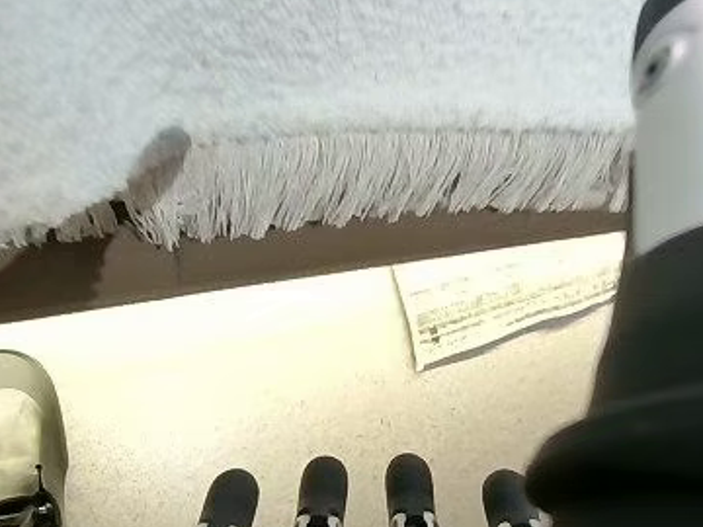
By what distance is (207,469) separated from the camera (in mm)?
489

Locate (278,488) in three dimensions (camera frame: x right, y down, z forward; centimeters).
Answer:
(-6.4, 19.8, 50.5)

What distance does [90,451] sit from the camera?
0.461 metres

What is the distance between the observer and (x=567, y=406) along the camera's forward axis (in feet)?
2.148

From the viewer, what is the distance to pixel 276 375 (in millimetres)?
520

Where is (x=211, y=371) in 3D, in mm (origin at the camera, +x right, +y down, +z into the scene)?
(-118, 93, 501)

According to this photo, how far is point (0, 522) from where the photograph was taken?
0.366 m

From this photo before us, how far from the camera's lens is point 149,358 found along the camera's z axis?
48.5 cm

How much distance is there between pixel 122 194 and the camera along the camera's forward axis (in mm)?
245

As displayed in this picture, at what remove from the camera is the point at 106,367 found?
18.60 inches

